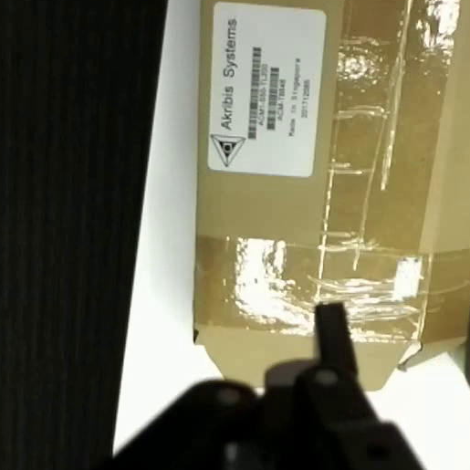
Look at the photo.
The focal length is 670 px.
Do you know how wide the white label near x=268, y=36 is?
(a) 2.0 inches
(b) 3.8 inches
=> a
Need the white label near x=268, y=36's length.
(a) 3.1 inches
(b) 4.9 inches
(c) 7.7 inches
=> a
Camera distance of the white label near x=268, y=36?
(a) 7.1 inches
(b) 2.5 inches
(c) 4.2 inches
(d) 11.9 inches
=> d
Tell me the distance between the camera and the brown box near x=346, y=217.
(a) 6.4 inches
(b) 13.6 inches
=> b
